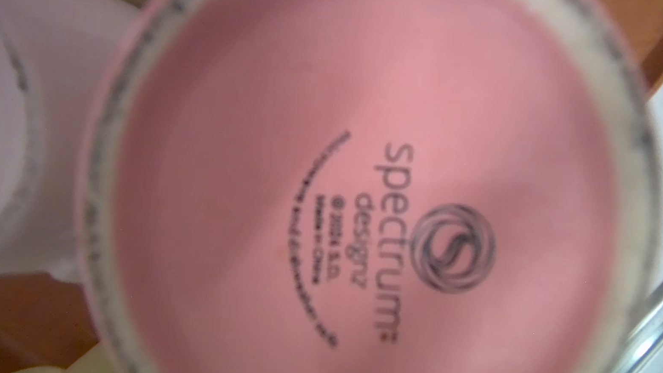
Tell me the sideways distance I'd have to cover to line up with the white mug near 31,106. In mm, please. 58mm left.
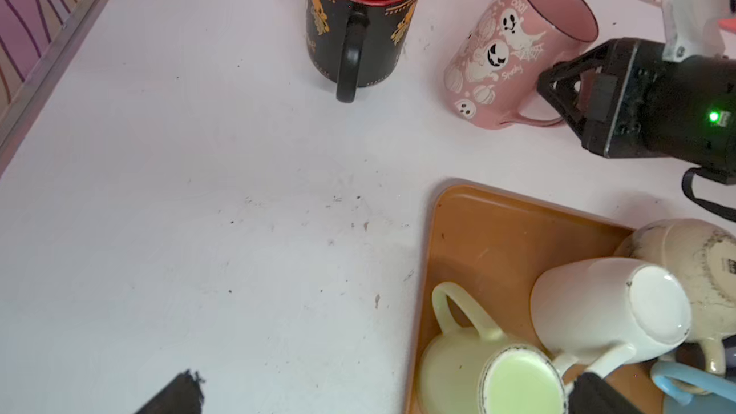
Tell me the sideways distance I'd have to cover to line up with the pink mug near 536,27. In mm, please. 118mm right.
